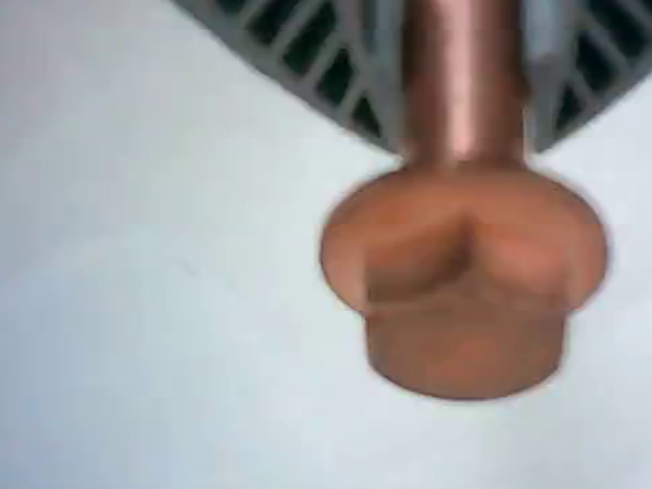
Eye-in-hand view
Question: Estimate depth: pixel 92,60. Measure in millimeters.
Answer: 148

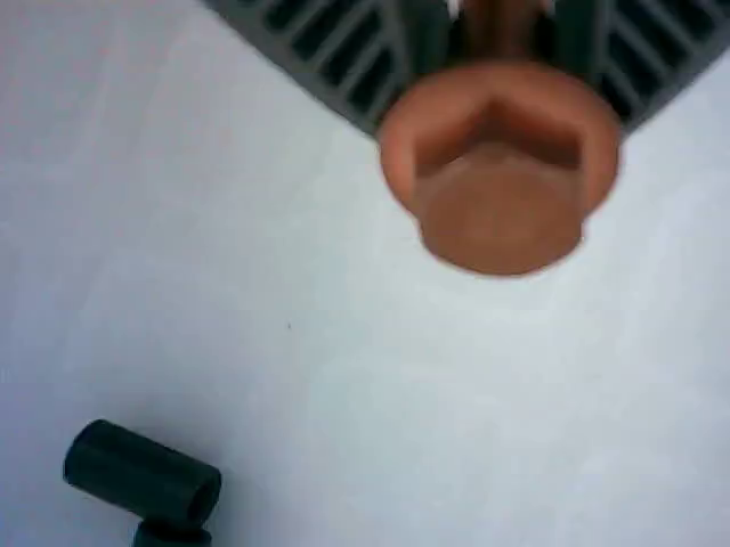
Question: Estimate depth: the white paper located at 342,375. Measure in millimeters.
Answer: 274

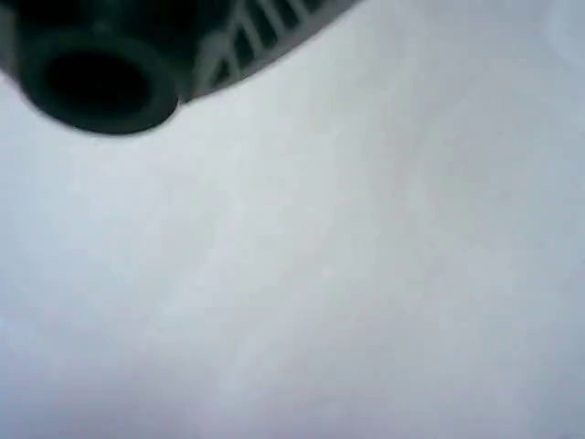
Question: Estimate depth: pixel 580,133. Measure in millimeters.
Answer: 195

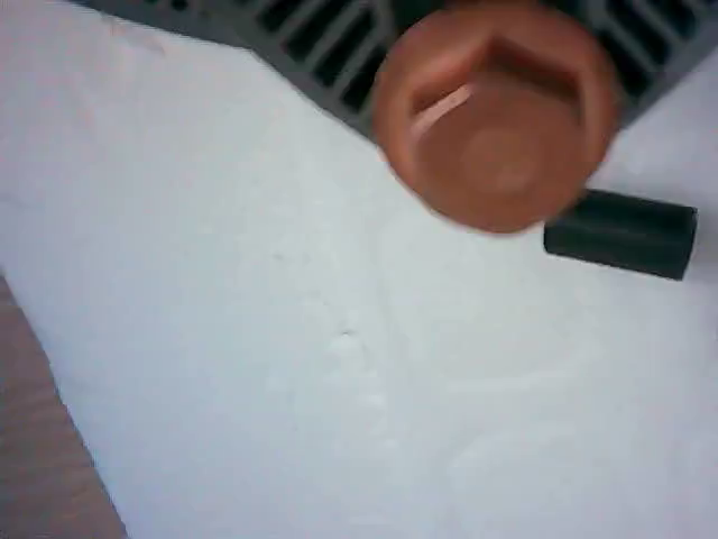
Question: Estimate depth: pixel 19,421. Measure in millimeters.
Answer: 194

